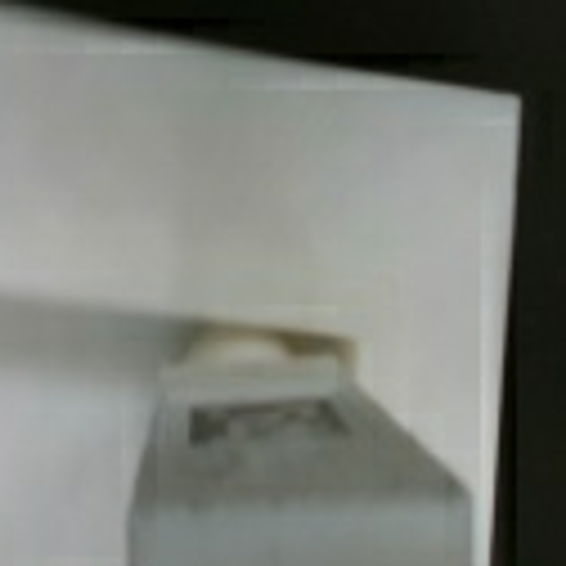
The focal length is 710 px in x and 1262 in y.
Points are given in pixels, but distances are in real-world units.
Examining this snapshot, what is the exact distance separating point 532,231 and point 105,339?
9.3 centimetres

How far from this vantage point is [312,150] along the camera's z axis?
0.407ft

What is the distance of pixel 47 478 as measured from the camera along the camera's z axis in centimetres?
14.8

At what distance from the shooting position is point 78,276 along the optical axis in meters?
0.121

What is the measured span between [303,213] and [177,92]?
0.025 meters

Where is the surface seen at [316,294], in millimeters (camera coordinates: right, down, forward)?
(6, 1, 126)

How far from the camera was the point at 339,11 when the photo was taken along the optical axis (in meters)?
0.150

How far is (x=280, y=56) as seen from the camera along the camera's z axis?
149 millimetres

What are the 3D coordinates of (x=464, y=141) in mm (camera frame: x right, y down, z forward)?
(32, -14, 128)

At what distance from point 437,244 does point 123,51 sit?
0.192ft

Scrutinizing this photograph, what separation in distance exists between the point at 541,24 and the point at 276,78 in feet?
0.216

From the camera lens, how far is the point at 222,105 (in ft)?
0.398

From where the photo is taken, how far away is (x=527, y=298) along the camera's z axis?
0.525ft

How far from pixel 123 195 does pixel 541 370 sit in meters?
0.096

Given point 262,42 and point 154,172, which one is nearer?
point 154,172

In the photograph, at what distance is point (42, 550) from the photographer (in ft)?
0.490

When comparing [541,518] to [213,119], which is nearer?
[213,119]

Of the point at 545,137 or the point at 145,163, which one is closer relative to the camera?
the point at 145,163

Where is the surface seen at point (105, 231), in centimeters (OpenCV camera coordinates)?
(-3.1, -0.5, 12.1)

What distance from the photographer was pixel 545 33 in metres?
0.155
